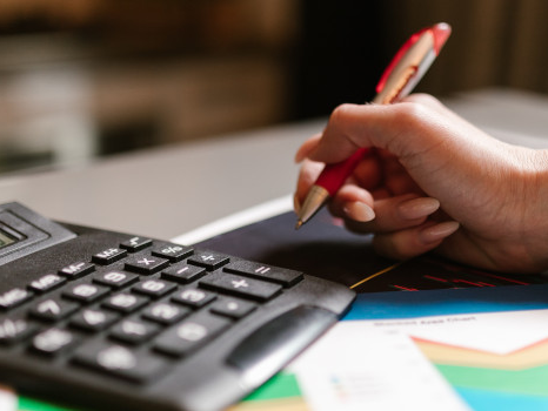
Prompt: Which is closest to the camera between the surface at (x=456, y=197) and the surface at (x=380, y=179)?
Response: the surface at (x=456, y=197)

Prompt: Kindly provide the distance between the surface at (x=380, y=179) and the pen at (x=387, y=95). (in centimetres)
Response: roughly 5.2 cm

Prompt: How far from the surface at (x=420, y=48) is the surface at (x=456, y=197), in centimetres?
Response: roughly 12.0 cm

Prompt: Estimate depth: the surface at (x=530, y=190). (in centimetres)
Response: roughly 51.2 cm

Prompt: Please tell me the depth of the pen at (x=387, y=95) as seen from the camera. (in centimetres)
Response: roughly 59.4 cm

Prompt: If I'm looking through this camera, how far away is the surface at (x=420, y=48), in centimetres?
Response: roughly 60.8 cm

